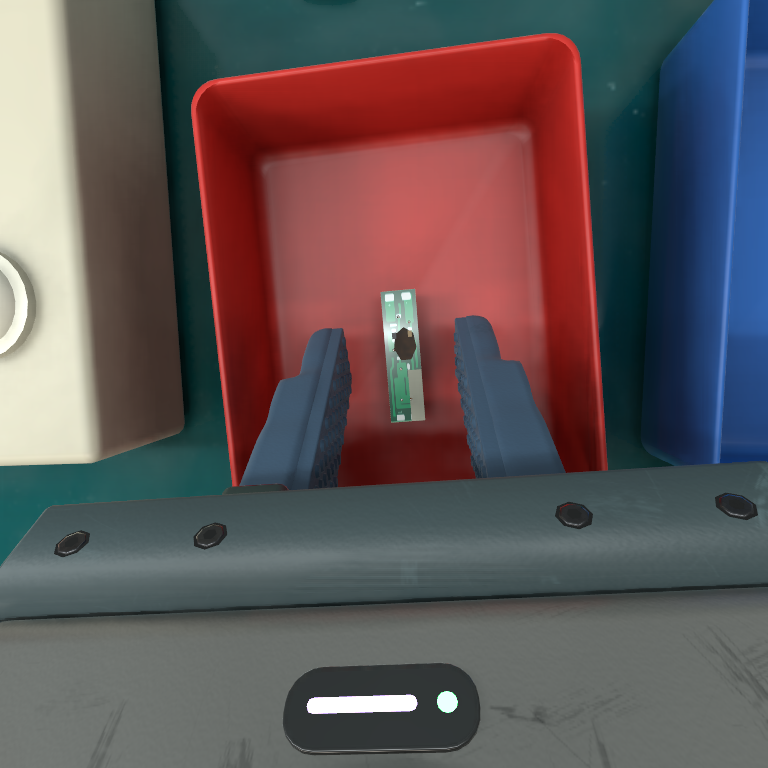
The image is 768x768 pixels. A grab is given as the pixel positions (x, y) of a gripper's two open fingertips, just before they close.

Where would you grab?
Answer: [[358, 356], [452, 353]]

